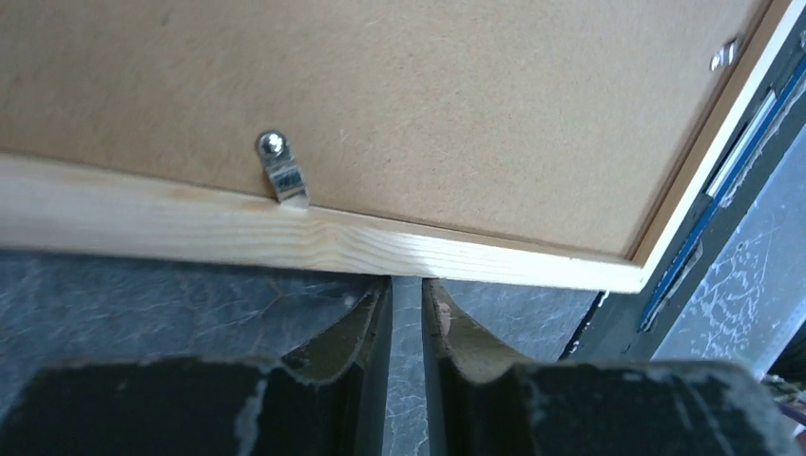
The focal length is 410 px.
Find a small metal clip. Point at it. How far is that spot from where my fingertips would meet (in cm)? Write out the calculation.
Where the fingertips would meet: at (404, 280), depth ≈ 14.9 cm
Small metal clip: at (283, 173), depth ≈ 11.3 cm
Forward = object depth - fingertip depth = 11.3 - 14.9 = -3.6 cm
Right of the fingertips ≈ -3.3 cm
Down from the fingertips ≈ -3.4 cm
Total distance = sqrt(forward^2 + right^2 + down^2) = sqrt((-3.6)^2 + (-3.3)^2 + (-3.4)^2) = 6.0 cm
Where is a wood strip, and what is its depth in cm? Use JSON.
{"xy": [76, 208], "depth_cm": 8.9}
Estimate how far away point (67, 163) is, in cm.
8.8
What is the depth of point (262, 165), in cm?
11.0
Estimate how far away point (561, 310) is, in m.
0.23
